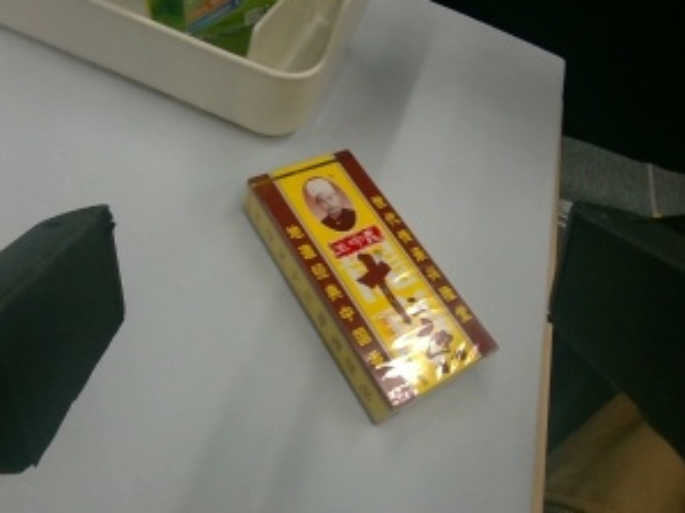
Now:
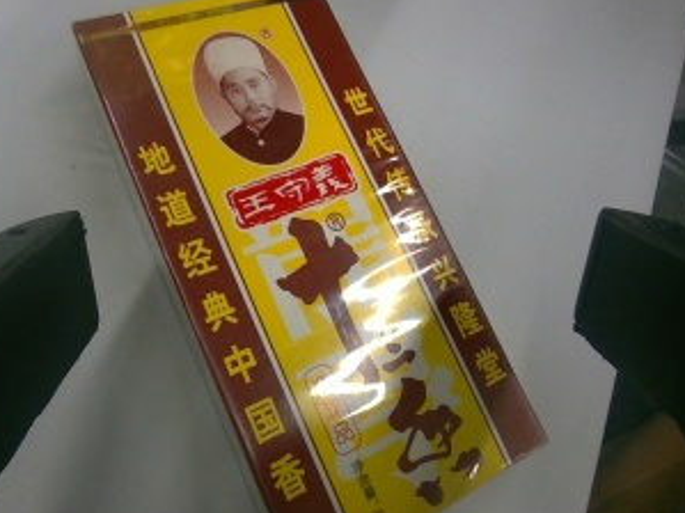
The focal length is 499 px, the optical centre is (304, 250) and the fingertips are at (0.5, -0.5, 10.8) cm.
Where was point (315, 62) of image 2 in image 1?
[355, 186]
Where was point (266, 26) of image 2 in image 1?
[331, 172]
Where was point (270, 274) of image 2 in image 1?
[353, 277]
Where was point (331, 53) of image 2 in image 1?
[362, 182]
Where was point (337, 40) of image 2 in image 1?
[364, 175]
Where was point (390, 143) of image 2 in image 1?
[396, 218]
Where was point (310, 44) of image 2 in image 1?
[352, 178]
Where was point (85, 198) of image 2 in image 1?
[249, 260]
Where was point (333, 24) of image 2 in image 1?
[361, 169]
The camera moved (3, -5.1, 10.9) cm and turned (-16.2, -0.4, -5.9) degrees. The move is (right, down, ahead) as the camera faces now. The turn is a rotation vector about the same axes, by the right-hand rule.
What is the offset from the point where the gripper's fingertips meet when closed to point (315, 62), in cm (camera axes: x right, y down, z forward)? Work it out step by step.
Same point in image 1: (355, 186)
Lens distortion: small
Corrected for the turn = (355, 186) rotated by (16.2, 0.4, 5.9) degrees = (377, 40)
Disparity in x = 377 - 315 = 62 px
Pixels from centre = 377 - 304 = 73 px
Depth = (focal length * move right - pixels from centre * move ahead) / disparity = (499 * 3 - 73 * 10.9) / 62 = (1497 - 795.7) / 62 = 701.3 / 62 = 11.3 cm
Right of the camera = (x - centre x) * depth / focal length = (315 - 304) * 11.3 / 499 = 0.2 cm
Down from the camera = (y - centre y) * depth / focal length = (62 - 250) * 11.3 / 499 = -4.3 cm
From the fingertips = (right, down, depth) - fingertips = (0.2, -4.3, 11.3) - (0.5, -0.5, 10.8) = (-0.3, -3.8, 0.5) cm
Between the fingers? no
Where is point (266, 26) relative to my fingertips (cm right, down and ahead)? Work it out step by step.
Same point in image 1: (331, 172)
Lens distortion: small
Corrected for the turn = (331, 172) rotated by (16.2, 0.4, 5.9) degrees = (353, 20)
Disparity in x = 353 - 266 = 87 px
Pixels from centre = 353 - 304 = 49 px
Depth = (focal length * move right - pixels from centre * move ahead) / disparity = (499 * 3 - 49 * 10.9) / 87 = (1497 - 534.1) / 87 = 962.9 / 87 = 11.1 cm
Right of the camera = (x - centre x) * depth / focal length = (266 - 304) * 11.1 / 499 = -0.8 cm
Down from the camera = (y - centre y) * depth / focal length = (26 - 250) * 11.1 / 499 = -5.0 cm
From the fingertips = (right, down, depth) - fingertips = (-0.8, -5.0, 11.1) - (0.5, -0.5, 10.8) = (-1.3, -4.5, 0.3) cm
Between the fingers? no
